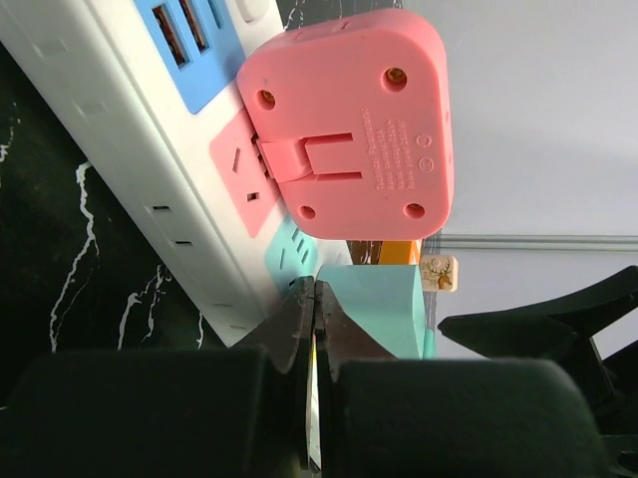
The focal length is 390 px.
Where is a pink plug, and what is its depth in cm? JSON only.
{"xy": [346, 99], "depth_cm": 9.9}
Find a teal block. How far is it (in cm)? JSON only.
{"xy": [380, 296], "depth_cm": 15.3}
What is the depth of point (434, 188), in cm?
10.9
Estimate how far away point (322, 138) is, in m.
0.111
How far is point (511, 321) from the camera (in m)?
0.240
